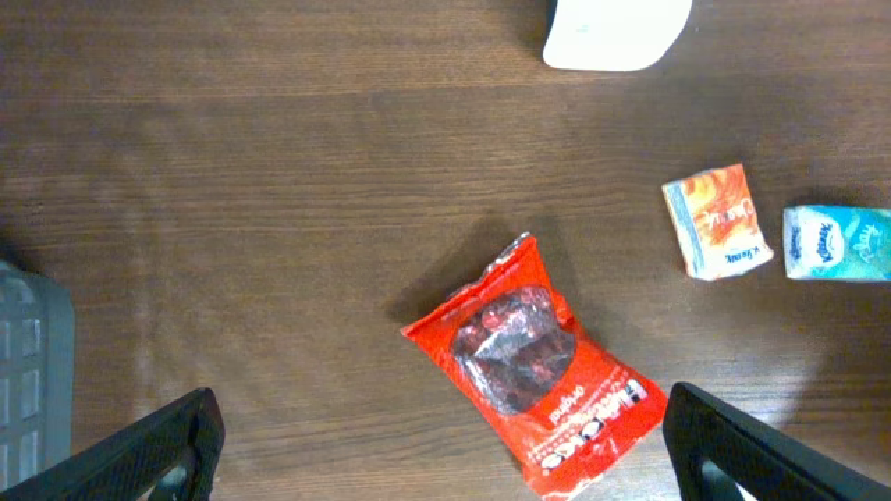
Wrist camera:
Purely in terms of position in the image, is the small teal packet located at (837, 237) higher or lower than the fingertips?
Higher.

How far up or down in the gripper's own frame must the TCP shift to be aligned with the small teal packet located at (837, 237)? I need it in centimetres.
Down by 6.2 cm.

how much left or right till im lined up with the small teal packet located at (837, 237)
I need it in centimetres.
Right by 28.6 cm.

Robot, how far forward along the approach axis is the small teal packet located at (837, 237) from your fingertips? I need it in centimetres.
22.9 cm.

